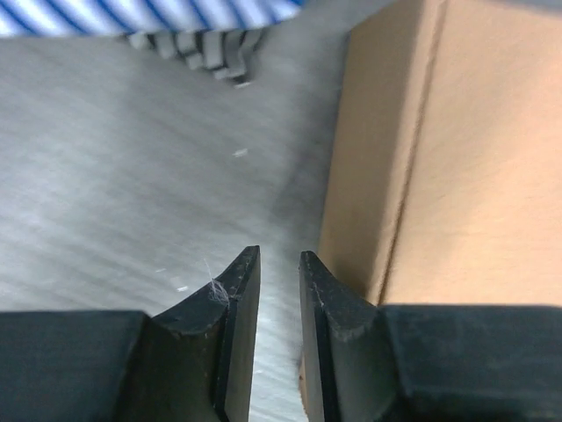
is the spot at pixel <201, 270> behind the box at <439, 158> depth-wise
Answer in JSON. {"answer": true}
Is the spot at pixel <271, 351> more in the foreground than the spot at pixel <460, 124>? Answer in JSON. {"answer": false}
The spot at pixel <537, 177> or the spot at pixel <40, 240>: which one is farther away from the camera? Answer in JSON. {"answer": "spot at pixel <40, 240>"}
